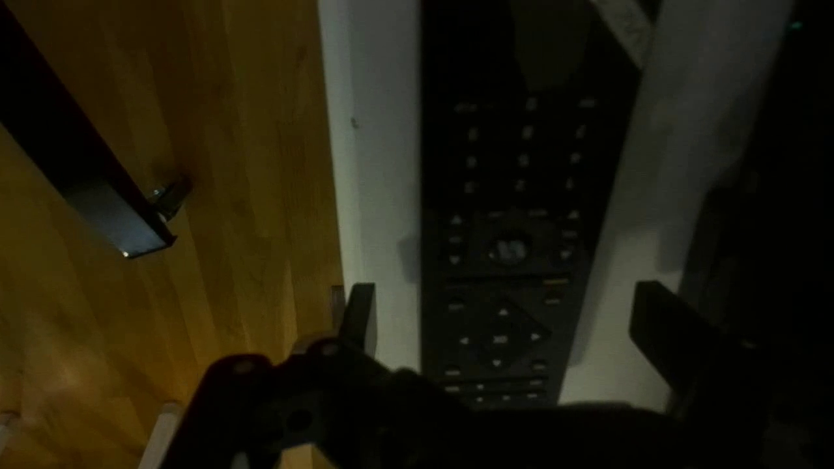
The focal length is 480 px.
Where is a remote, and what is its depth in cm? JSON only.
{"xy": [515, 208], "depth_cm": 14.9}
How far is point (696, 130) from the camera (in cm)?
14.2
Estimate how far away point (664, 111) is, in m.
0.138
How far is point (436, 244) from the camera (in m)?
0.157
